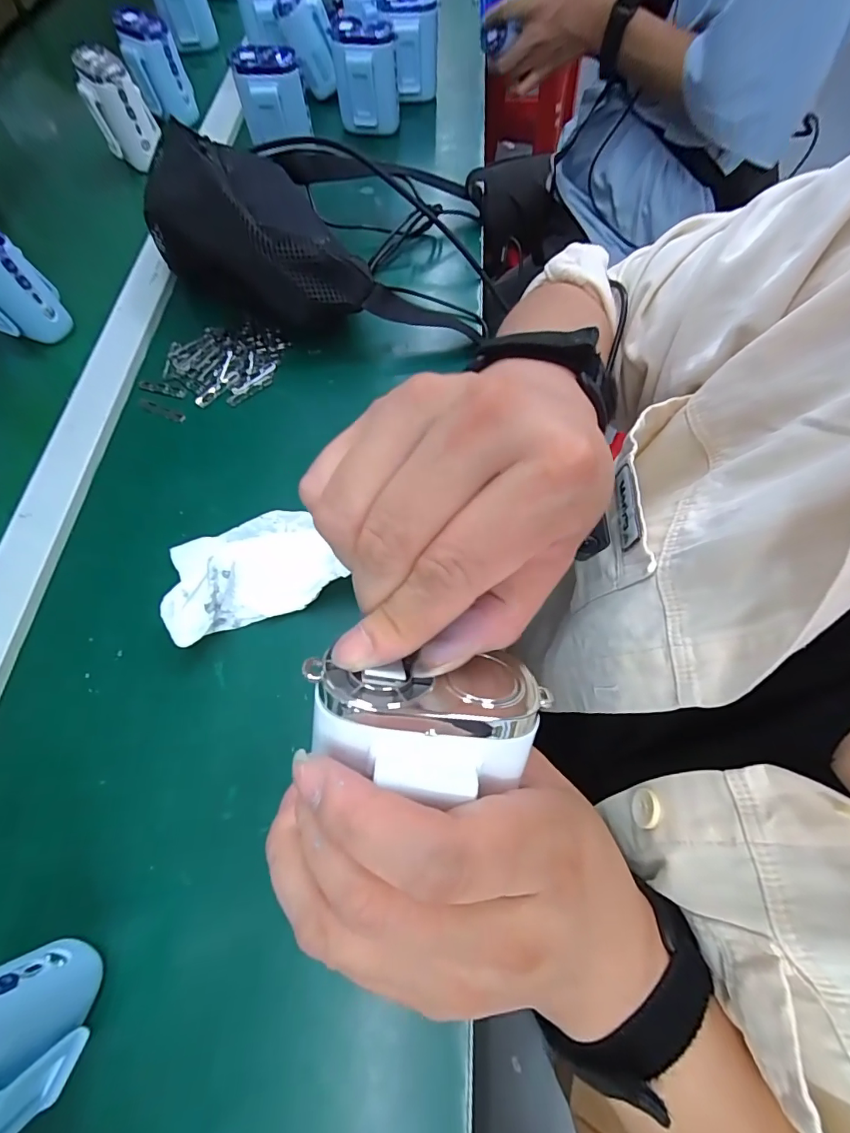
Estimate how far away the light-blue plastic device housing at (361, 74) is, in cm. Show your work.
Edge pixels: (358, 16), (366, 135)
Actual size ≈ 13.3 cm
Apparent size = sqrt((366 - 358)^2 + (135 - 16)^2) = 119 px
Focal length ≈ 450 px
Depth = focal length * actual size / apparent size = 450 * 13.3 / 119 = 50.3 cm
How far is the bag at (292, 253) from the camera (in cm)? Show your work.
Edge pixels: (168, 267), (477, 331)
Actual size ≈ 28.0 cm
Apparent size = sqrt((477 - 168)^2 + (331 - 267)^2) = 316 px
Depth = focal length * actual size / apparent size = 450 * 28.0 / 316 = 39.9 cm
